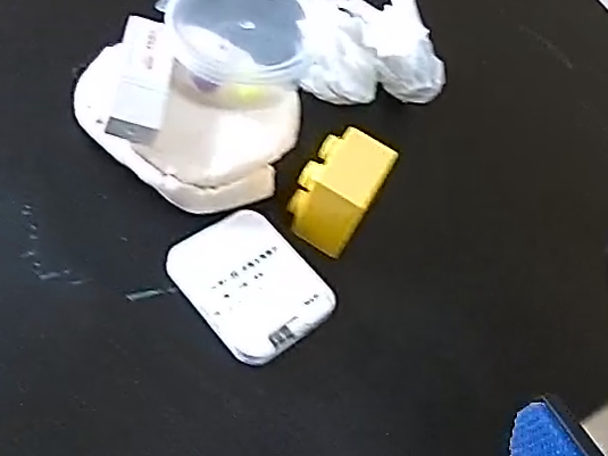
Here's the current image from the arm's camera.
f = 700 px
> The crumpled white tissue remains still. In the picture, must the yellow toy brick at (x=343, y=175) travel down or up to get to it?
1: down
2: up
2
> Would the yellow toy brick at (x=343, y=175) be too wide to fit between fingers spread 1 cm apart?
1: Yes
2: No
1
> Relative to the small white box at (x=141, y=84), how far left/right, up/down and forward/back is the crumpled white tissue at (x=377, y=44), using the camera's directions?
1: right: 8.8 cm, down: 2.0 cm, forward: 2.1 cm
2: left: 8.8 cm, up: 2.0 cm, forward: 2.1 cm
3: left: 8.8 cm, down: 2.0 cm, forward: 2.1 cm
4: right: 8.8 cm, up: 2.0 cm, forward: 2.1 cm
4
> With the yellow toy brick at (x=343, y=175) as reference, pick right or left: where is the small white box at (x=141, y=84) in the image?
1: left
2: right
1
